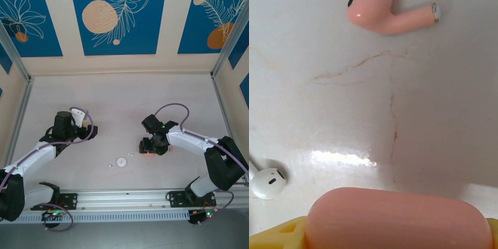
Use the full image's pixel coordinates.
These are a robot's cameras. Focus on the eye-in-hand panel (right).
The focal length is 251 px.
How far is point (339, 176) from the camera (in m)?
0.127
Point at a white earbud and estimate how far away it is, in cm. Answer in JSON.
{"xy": [261, 179], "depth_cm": 12.8}
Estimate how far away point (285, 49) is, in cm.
10.9
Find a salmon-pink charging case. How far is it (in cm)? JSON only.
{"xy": [398, 236], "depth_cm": 6.7}
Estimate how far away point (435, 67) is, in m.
0.098
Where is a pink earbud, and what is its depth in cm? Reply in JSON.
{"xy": [386, 14], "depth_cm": 8.7}
